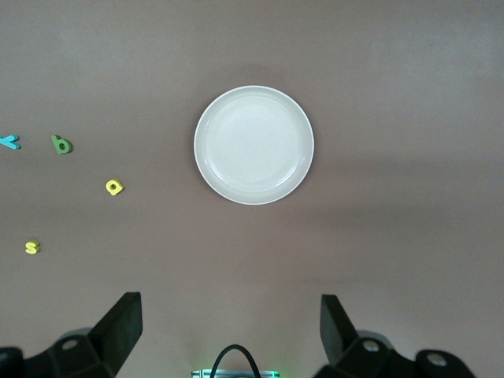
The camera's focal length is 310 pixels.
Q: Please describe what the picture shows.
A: A plain greyish surface holds a white plate and a few small coloured letter-shaped pieces on the left, with dark robotic parts and a black cable at the bottom edge.
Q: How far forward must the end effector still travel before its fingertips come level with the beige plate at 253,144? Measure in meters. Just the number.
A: 0.372
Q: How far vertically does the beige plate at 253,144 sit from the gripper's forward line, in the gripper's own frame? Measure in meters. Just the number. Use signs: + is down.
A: -0.096
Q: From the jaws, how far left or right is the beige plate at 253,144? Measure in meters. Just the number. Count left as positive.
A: -0.014
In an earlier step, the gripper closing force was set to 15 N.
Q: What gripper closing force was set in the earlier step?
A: 15 N
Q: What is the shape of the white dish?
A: The white dish is circular.
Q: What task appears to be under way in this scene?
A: Possibly sorting or moving small letters
